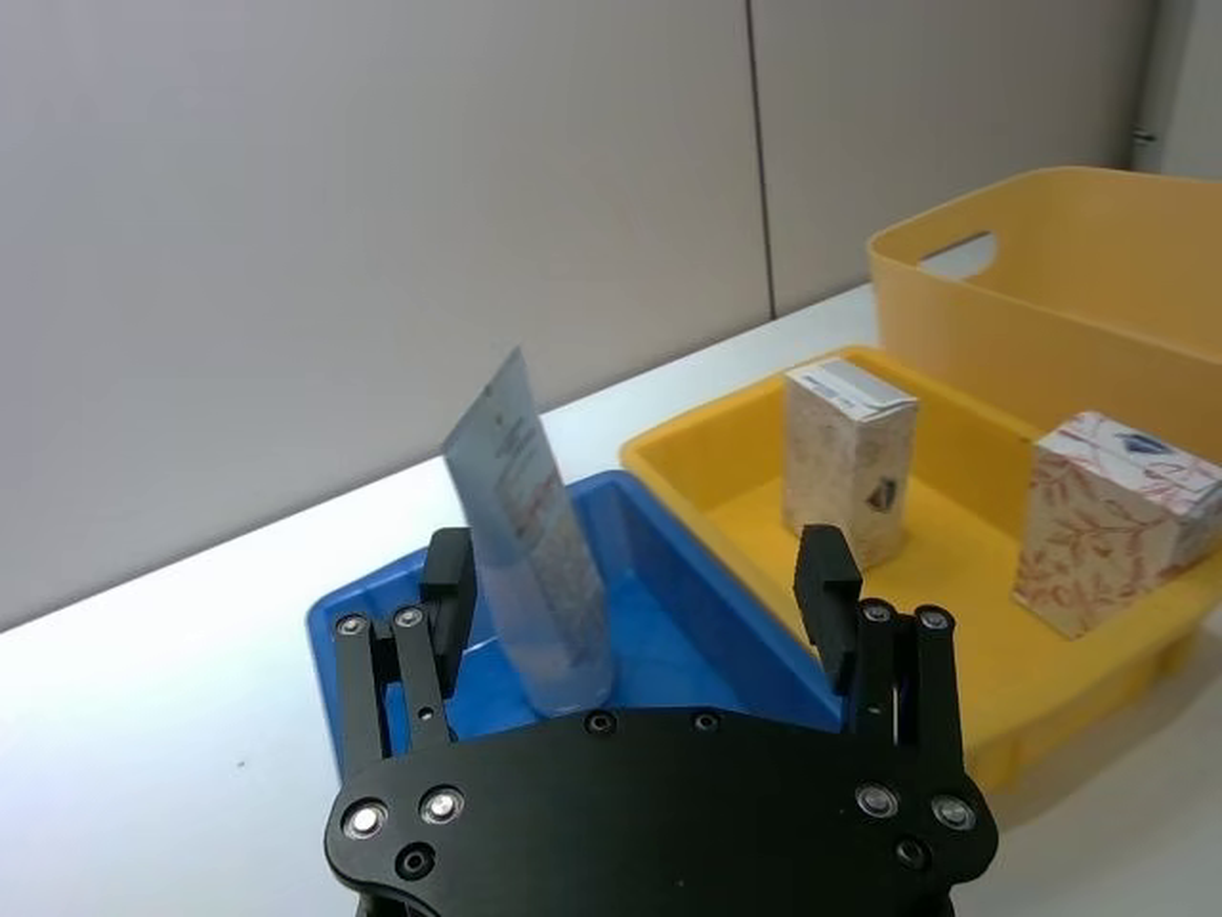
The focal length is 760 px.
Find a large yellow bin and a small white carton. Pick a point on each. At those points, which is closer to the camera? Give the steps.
Large yellow bin: pixel (1104, 272), depth ~ 49.8 cm
Small white carton: pixel (846, 419), depth ~ 33.8 cm
Comparison: 33.8 < 49.8
Closer to the camera: small white carton
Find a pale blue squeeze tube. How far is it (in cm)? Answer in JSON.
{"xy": [541, 583], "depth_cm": 29.2}
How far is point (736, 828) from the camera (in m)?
0.102
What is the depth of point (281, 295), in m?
0.451
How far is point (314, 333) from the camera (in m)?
0.472
